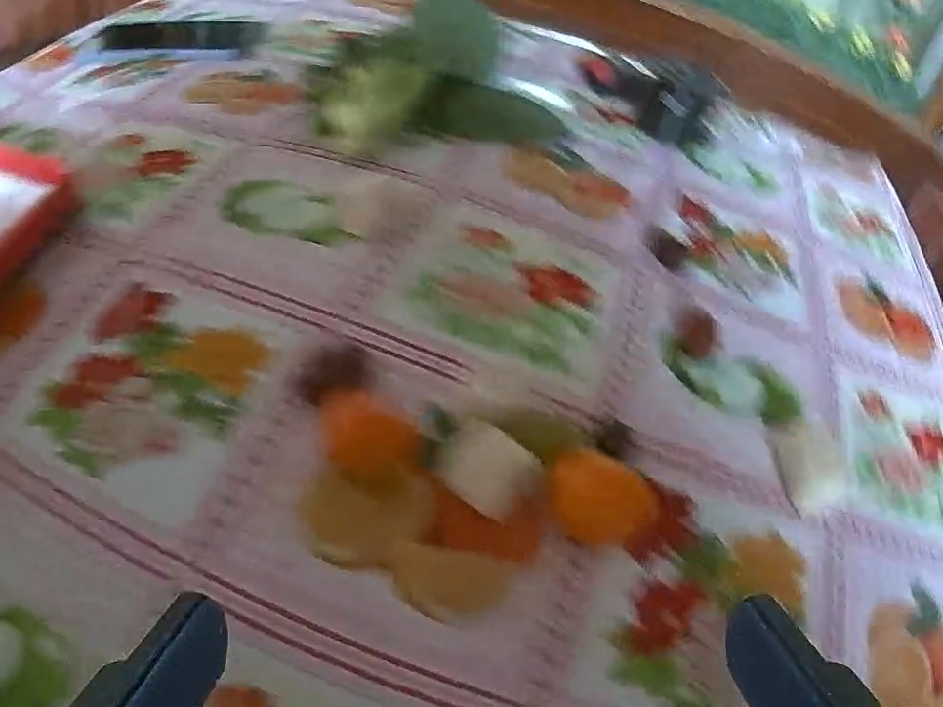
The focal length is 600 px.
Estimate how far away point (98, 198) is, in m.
0.275
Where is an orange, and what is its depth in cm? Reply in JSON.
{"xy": [603, 503], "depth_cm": 19.7}
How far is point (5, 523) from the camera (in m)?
0.171
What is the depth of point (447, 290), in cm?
27.6
